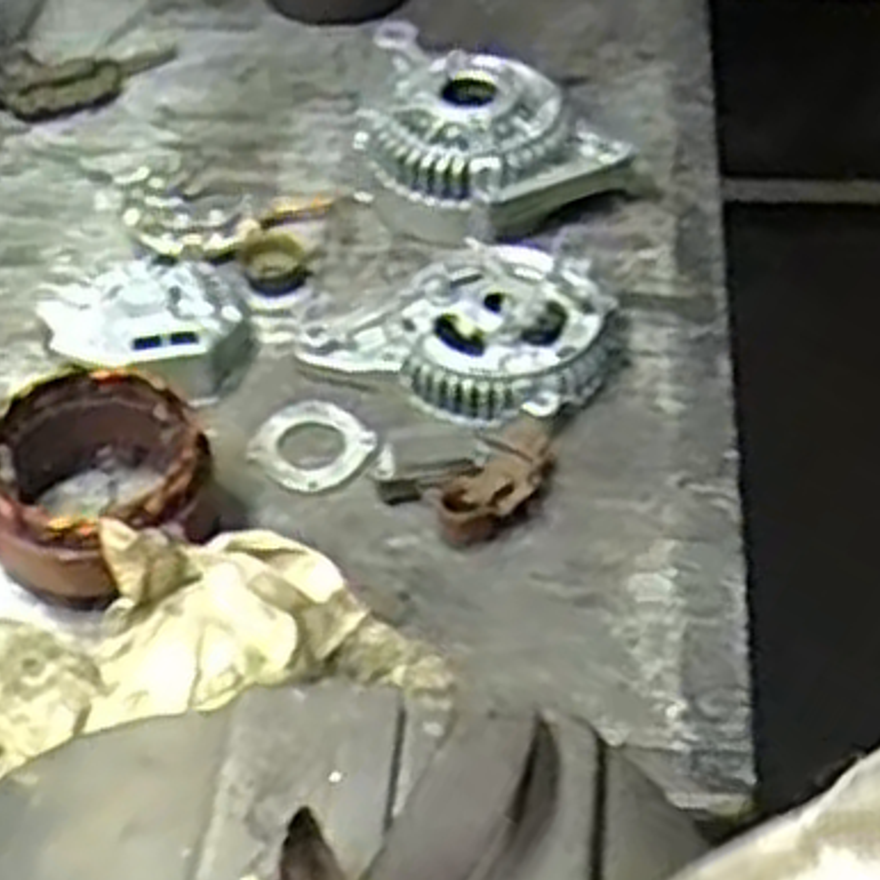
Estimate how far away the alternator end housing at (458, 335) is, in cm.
83.8
